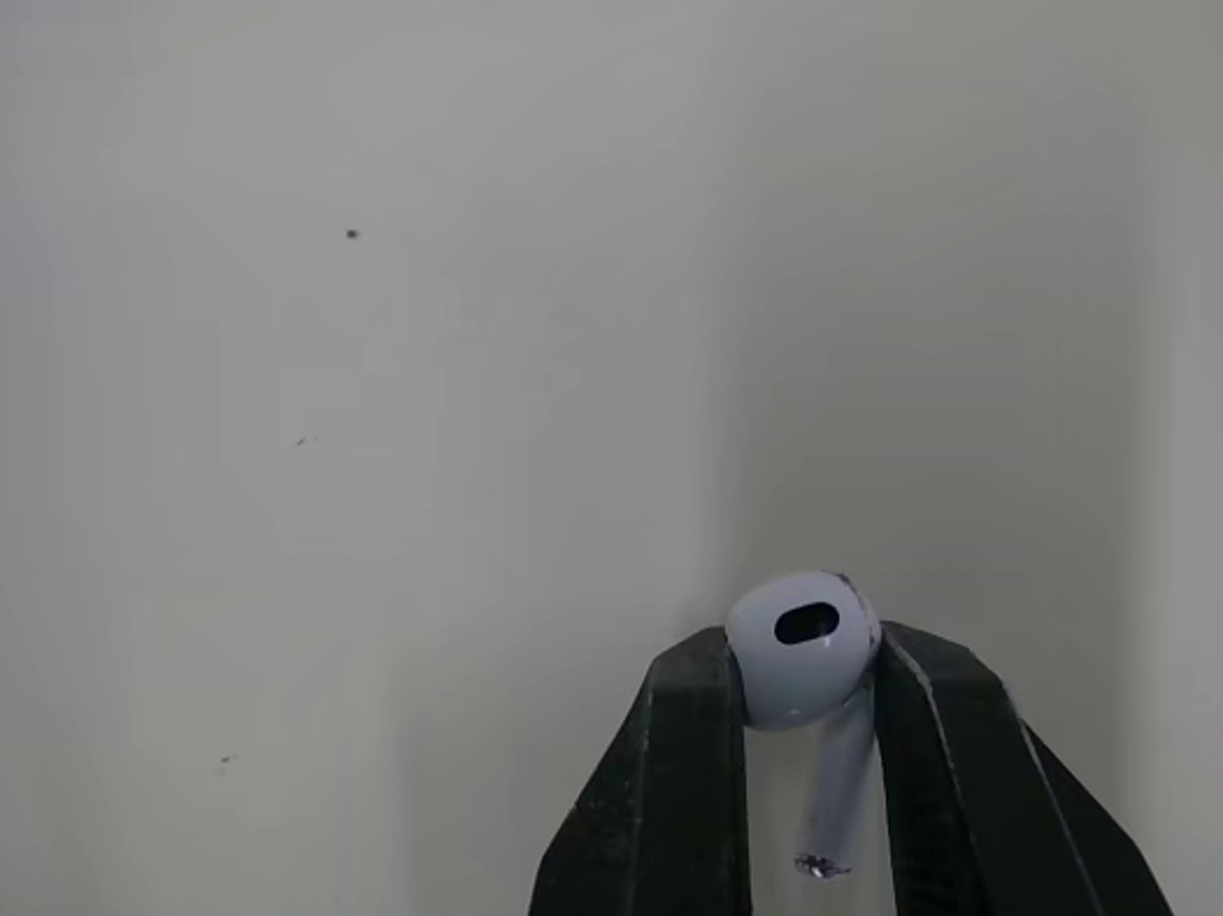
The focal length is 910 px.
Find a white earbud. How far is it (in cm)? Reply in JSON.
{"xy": [803, 633], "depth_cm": 9.1}
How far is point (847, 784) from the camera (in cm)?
9.6
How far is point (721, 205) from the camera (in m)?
0.098
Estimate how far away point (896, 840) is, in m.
0.084
